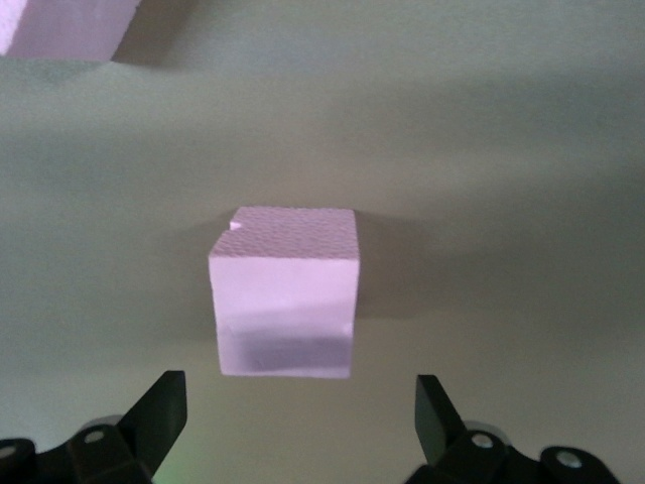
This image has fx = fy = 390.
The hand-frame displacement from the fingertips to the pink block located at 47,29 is 8.1 centimetres to the left, 13.6 centimetres up and 2.5 centimetres back.
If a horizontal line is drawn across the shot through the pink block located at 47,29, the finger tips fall below it.
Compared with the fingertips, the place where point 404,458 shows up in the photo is lower.
